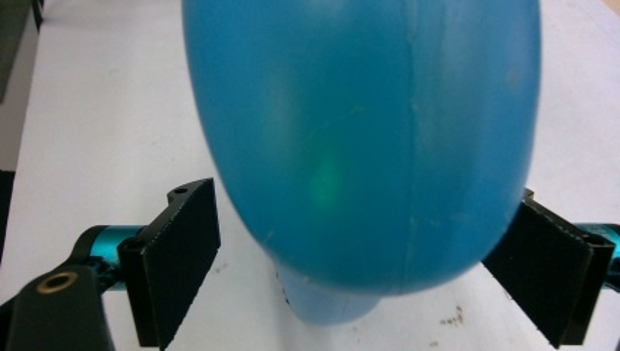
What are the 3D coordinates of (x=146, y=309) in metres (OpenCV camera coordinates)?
(-0.034, 0.028, 0.066)

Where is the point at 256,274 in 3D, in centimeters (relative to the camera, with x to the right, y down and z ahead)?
(-3.0, 5.6, 18.2)

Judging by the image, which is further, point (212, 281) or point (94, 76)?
point (94, 76)

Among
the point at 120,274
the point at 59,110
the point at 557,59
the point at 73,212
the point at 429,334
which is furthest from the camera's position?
the point at 557,59

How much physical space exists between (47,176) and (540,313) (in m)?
0.269

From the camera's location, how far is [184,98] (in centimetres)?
24.1

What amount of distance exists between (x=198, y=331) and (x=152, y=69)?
7.93 inches

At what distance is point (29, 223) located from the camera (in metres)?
0.195

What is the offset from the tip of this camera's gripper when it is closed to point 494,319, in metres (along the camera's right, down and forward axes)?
(0.093, 0.070, 0.059)

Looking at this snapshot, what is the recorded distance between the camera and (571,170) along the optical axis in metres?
0.214

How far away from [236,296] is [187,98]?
5.93 inches

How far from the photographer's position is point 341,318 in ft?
0.544

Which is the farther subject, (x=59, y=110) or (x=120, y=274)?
(x=59, y=110)

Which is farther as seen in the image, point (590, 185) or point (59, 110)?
point (59, 110)

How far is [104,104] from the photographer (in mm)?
238

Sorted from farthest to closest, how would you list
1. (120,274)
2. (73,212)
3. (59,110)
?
(59,110)
(73,212)
(120,274)

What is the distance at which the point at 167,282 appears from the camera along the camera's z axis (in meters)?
0.071

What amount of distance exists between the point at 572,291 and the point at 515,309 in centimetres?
13.1

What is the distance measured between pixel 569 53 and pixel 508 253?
0.275 m

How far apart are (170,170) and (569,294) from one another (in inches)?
8.26

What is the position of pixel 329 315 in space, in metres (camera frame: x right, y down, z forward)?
(0.011, 0.072, 0.163)

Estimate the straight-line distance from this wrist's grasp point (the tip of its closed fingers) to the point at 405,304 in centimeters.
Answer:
9.9

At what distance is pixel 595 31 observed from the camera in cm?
27.8

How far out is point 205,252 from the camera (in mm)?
93

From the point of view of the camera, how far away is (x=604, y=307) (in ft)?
0.573

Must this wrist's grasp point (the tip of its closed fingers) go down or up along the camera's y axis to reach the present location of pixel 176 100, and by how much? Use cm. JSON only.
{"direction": "up", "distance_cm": 6.6}

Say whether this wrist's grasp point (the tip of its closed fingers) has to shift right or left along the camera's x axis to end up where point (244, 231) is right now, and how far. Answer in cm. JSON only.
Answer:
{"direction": "left", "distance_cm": 4.8}
